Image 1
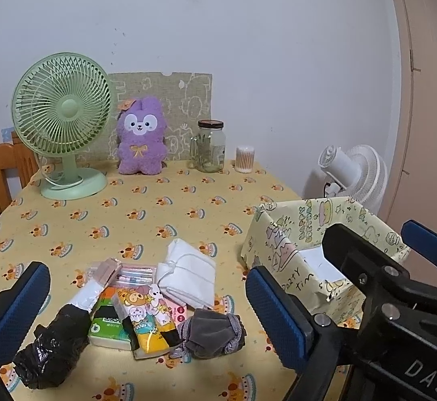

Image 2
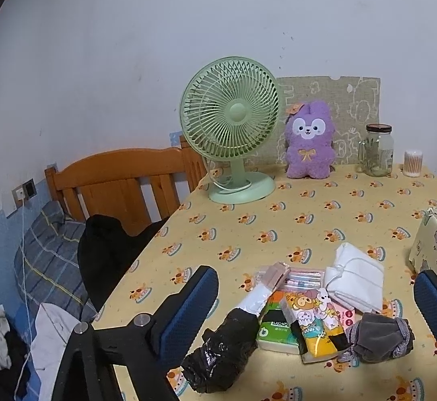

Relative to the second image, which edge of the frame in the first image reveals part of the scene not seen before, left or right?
right

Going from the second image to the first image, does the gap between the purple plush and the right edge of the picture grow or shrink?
grow

